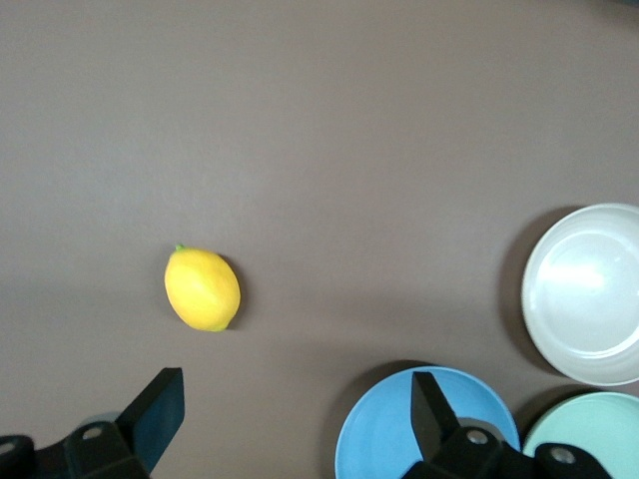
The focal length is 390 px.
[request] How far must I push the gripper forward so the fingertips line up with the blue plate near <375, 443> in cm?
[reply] 23.9 centimeters.
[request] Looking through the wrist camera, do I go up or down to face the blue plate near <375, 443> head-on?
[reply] Down.
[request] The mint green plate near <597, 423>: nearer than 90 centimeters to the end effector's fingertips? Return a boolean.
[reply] True
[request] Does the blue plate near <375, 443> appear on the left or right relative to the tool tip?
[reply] Right.
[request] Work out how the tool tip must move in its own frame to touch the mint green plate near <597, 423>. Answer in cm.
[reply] 32.0 centimeters right, 16.3 centimeters down, 25.5 centimeters forward.
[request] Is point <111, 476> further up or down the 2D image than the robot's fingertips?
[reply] Down.
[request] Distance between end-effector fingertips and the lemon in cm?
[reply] 18.9 centimeters.
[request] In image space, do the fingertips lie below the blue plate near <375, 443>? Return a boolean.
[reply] False.
